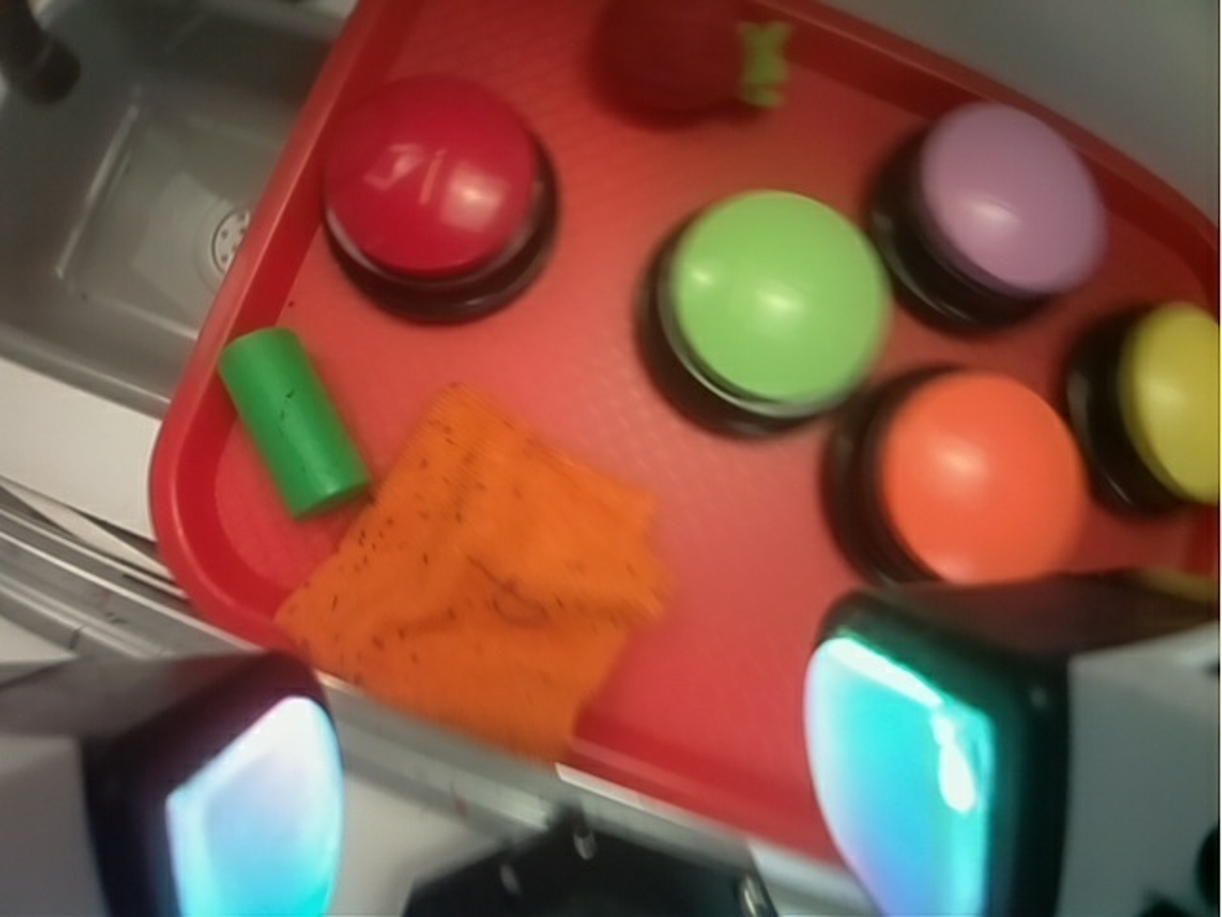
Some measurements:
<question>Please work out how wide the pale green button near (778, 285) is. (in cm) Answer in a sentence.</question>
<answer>It measures about 7.4 centimeters.</answer>
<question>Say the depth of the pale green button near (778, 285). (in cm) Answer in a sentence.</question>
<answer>The camera is 20.3 centimeters from the pale green button near (778, 285).</answer>
